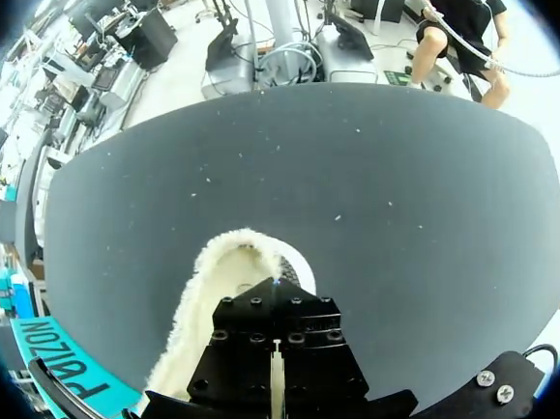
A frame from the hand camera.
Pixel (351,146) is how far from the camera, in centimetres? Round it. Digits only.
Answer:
15
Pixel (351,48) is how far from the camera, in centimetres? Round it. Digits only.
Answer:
66
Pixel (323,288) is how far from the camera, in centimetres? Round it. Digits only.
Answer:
14
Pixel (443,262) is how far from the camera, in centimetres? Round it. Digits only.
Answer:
12
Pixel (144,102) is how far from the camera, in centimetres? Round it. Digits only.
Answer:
124
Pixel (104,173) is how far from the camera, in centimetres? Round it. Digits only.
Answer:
20
